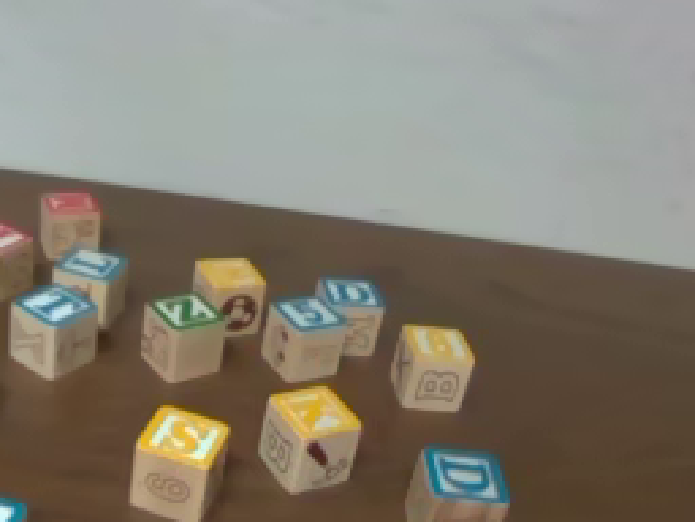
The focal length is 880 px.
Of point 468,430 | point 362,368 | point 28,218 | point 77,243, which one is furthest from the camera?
point 28,218

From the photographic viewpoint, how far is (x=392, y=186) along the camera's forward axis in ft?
2.05

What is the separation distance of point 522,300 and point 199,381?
0.787 ft

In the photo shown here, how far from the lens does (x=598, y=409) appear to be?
475mm

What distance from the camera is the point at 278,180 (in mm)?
615

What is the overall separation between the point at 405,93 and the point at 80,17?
0.707ft

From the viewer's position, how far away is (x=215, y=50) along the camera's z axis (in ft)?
1.88

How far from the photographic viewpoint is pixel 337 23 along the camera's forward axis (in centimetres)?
57.4

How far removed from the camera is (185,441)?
0.33 m

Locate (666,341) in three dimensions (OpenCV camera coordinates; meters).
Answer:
(0.190, 0.050, 0.563)

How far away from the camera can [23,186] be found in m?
0.58

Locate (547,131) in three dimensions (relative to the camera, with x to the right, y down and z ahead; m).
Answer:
(0.129, -0.084, 0.618)

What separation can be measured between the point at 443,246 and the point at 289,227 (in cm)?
10.8

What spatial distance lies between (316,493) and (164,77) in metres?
0.32

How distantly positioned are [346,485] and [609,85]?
0.35 m

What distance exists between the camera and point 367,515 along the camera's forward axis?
1.185 ft

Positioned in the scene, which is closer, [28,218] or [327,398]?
[327,398]

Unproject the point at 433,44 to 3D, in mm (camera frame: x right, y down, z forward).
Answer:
(51, -135, 586)

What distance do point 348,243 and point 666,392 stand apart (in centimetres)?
21.3

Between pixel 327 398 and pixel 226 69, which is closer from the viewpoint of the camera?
pixel 327 398

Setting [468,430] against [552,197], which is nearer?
[468,430]

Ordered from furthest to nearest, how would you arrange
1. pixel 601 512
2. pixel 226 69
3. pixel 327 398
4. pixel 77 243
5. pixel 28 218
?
pixel 226 69 > pixel 28 218 > pixel 77 243 > pixel 601 512 > pixel 327 398

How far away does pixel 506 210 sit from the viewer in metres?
0.64
